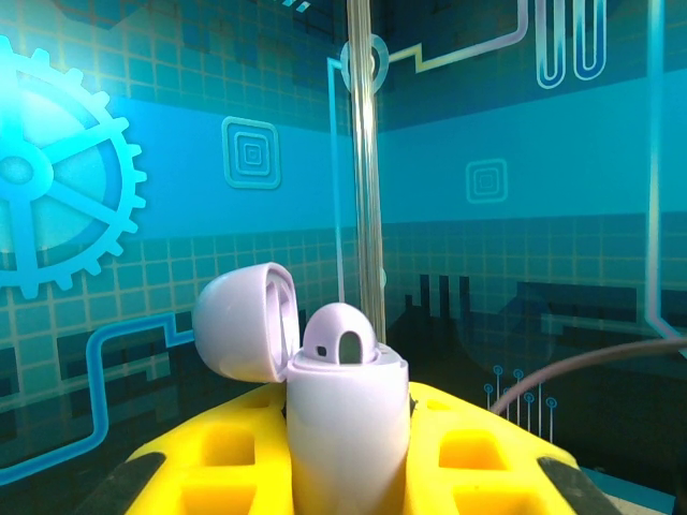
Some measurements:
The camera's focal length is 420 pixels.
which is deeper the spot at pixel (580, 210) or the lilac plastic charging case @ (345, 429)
The spot at pixel (580, 210)
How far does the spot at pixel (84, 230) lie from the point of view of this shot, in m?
~0.521 m
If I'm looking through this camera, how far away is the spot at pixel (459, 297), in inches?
~31.4 in
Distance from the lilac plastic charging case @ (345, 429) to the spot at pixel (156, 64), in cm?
~65.7 cm
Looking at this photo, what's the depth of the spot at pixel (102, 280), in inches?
~21.1 in
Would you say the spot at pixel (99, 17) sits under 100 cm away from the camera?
Yes
